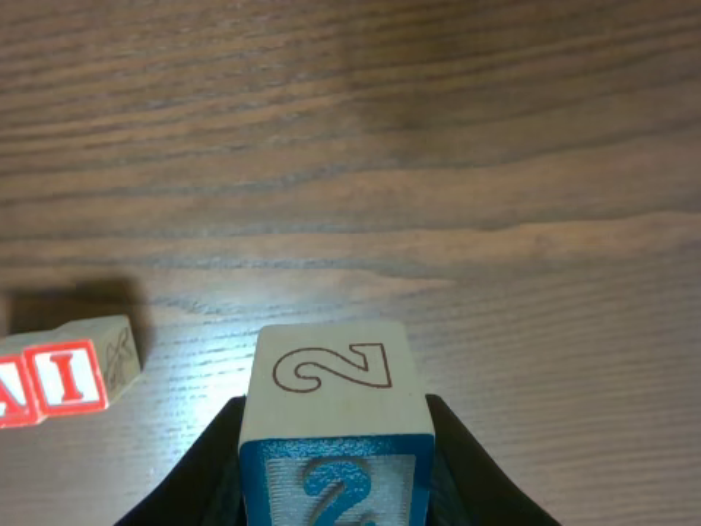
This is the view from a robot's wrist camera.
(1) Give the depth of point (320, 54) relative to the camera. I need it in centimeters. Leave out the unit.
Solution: 18
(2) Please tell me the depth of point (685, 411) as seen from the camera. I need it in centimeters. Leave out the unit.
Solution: 21
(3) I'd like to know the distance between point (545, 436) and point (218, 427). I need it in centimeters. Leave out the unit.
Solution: 18
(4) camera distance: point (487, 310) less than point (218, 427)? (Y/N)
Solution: N
